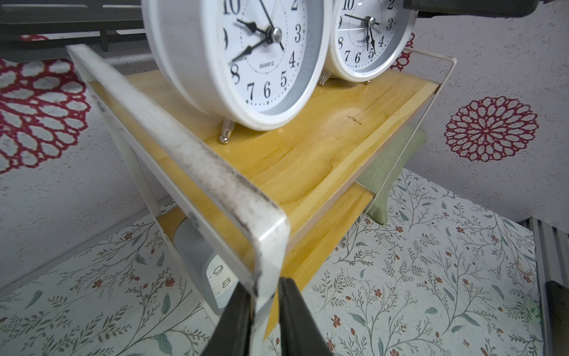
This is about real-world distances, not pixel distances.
Pixel (417, 244) and pixel (94, 299) sit about 66.4 cm from each other.
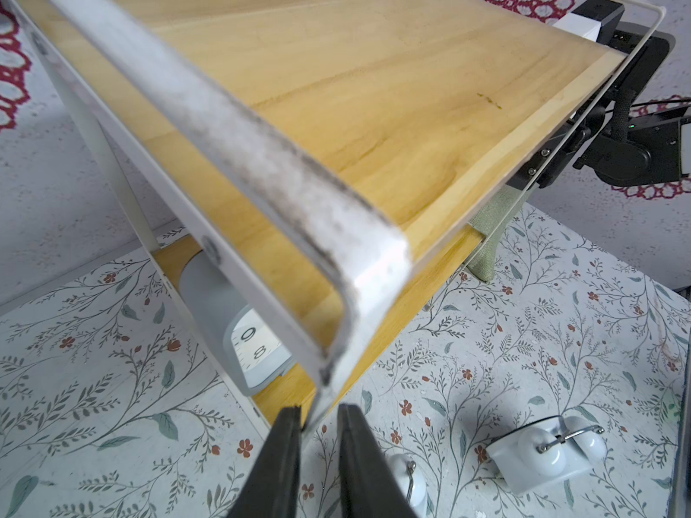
Pixel (100, 269) and pixel (32, 213) sit about 9.8 cm from each other.
